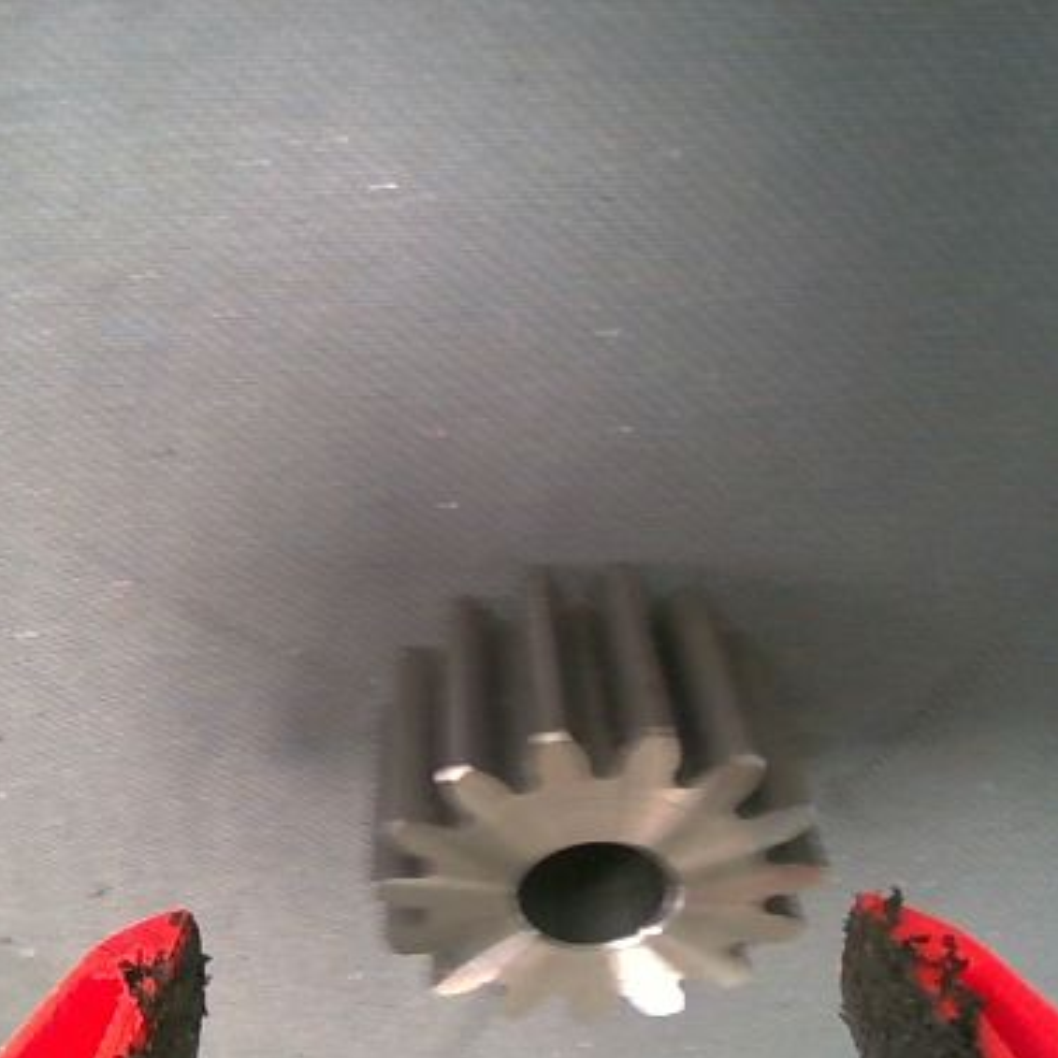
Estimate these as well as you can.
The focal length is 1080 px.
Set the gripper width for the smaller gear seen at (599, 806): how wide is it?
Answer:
Just about 3.8cm.
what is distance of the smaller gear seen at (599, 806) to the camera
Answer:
Around 9.2cm.
